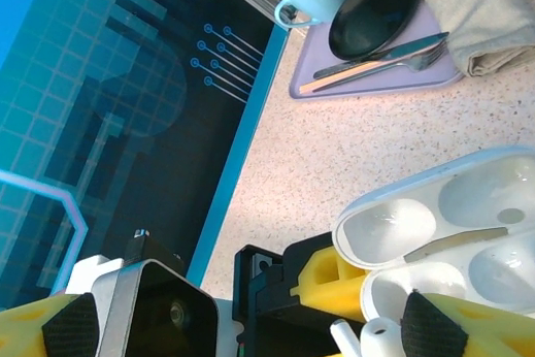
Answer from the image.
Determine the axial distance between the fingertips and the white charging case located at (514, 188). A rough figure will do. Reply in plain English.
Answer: Around 18 mm to go.
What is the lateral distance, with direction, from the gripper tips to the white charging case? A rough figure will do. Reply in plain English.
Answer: Just about 66 mm right.
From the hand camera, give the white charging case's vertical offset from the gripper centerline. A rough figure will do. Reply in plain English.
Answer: Target offset 23 mm up.
